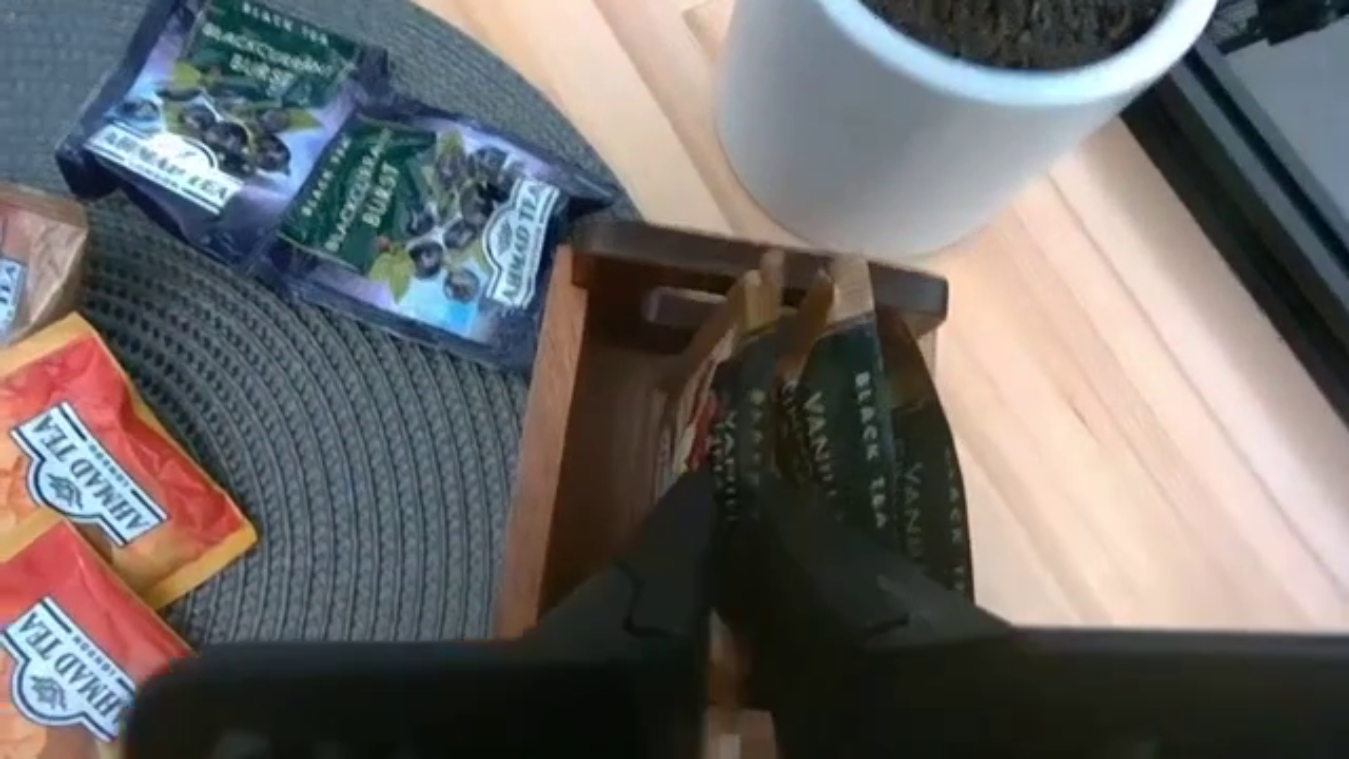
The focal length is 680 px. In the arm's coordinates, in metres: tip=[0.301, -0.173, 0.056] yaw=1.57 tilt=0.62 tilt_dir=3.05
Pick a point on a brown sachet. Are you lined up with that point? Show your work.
Brown sachet: at (45, 228)
Spot straight below the gripper: (693, 523)
Gap right in the image ≈ -0.147 m
Gap up in the image ≈ 0.061 m
Image right, in the arm's axes = (cos(yaw), sin(yaw)) = (cos(1.57), sin(1.57)) = (0.001, 1.000)
Image up, in the arm's axes = (-sin(yaw), cos(yaw)) = (-1.000, 0.001)
Move = gap right × image right + gap up × image up = -0.147 × (0.001, 1.000) + 0.061 × (-1.000, 0.001) = (-0.061, -0.147) m
Goal = tip + move = (0.301, -0.173) + (-0.061, -0.147) = (0.240, -0.320) m
Distance to move = √((-0.061)² + (-0.147)²) = 0.159 m
Lined up (within 0.02 m)? 0.159 ≥ 0.02, so no
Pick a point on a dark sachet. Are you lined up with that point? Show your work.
Dark sachet: at (213, 117)
Spot straight below the gripper: (693, 523)
Gap right in the image ≈ -0.126 m
Gap up in the image ≈ 0.101 m
Image right, in the arm's axes = (cos(yaw), sin(yaw)) = (cos(1.57), sin(1.57)) = (0.001, 1.000)
Image up, in the arm's axes = (-sin(yaw), cos(yaw)) = (-1.000, 0.001)
Move = gap right × image right + gap up × image up = -0.126 × (0.001, 1.000) + 0.101 × (-1.000, 0.001) = (-0.101, -0.126) m
Goal = tip + move = (0.301, -0.173) + (-0.101, -0.126) = (0.200, -0.299) m
Distance to move = √((-0.101)² + (-0.126)²) = 0.161 m
Lined up (within 0.02 m)? 0.161 ≥ 0.02, so no
